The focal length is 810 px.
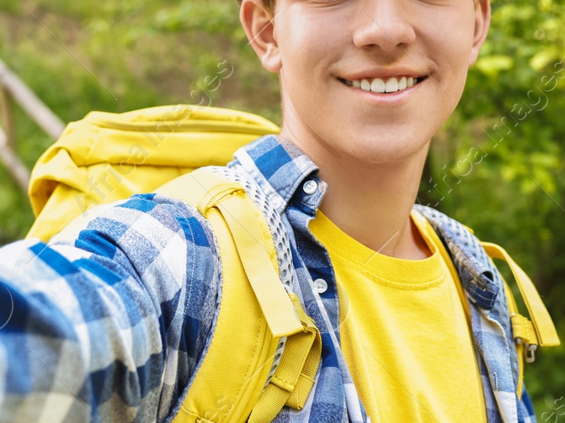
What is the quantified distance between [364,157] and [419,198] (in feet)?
6.79

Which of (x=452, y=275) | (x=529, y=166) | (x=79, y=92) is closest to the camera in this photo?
(x=452, y=275)

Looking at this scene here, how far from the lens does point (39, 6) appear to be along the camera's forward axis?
377 inches

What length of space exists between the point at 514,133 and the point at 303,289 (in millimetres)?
2549

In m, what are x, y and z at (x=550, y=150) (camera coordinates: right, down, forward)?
(1.03, -0.25, 3.39)

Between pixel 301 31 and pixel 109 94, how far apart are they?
6.25 metres

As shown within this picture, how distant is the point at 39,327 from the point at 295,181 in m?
0.64

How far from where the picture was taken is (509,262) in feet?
4.98

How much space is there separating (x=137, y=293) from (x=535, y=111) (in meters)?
3.33

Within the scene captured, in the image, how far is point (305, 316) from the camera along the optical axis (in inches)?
40.8

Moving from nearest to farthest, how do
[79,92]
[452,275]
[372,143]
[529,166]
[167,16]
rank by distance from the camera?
[372,143], [452,275], [529,166], [167,16], [79,92]

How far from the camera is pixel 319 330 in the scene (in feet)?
3.56

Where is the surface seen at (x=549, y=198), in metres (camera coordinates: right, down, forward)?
(1.44, -0.09, 4.76)

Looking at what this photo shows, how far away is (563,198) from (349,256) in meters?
4.09

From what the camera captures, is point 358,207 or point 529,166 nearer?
point 358,207

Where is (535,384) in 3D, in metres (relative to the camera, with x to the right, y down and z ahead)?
(1.25, 0.86, 4.49)

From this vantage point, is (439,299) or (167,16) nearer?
(439,299)

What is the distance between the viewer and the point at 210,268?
0.96 meters

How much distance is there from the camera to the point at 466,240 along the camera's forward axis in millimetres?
1598

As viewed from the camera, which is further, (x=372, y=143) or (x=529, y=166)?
(x=529, y=166)

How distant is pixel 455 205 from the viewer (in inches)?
201

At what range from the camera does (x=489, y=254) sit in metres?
1.76

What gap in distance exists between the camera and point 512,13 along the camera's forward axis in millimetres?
2980
